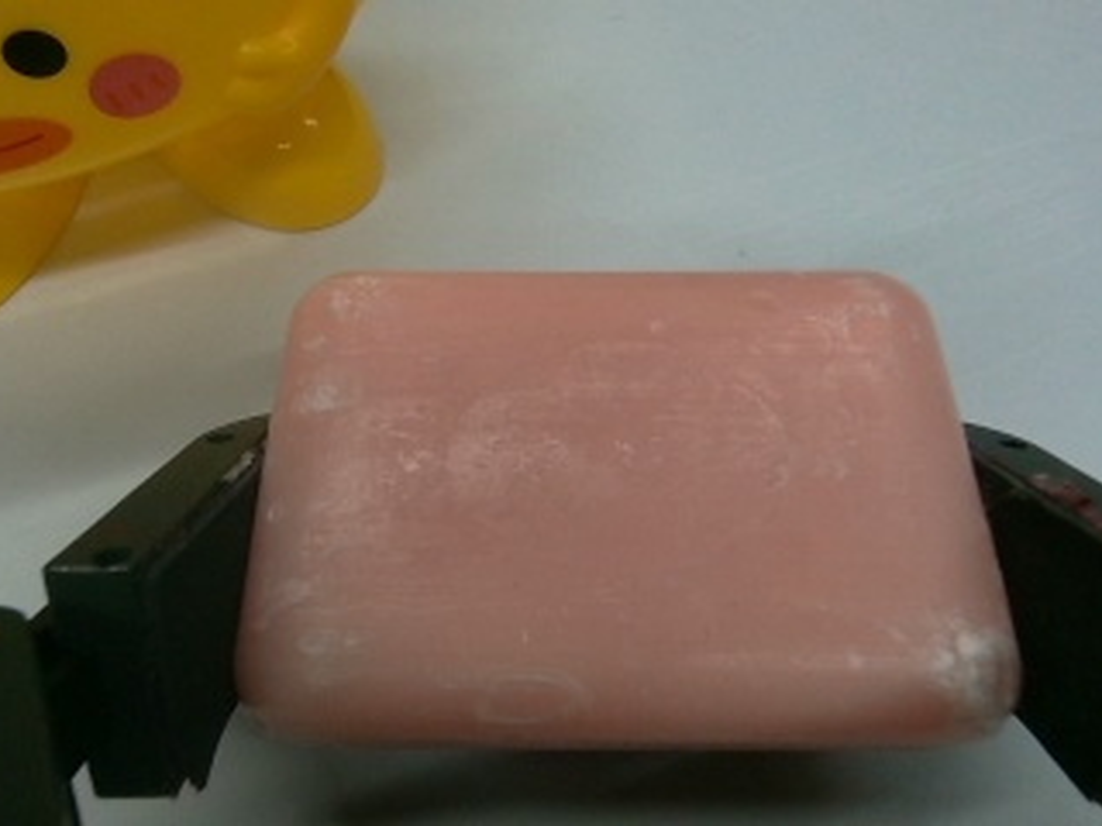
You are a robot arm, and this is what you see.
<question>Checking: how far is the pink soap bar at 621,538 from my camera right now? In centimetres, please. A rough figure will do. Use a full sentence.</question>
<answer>From the viewpoint of this photo, the pink soap bar at 621,538 is 7 centimetres away.</answer>
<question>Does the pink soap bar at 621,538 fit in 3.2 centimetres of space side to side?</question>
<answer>No</answer>
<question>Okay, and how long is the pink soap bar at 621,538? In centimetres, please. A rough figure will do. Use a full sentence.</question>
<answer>A ruler laid along the pink soap bar at 621,538 would read about 7 centimetres.</answer>
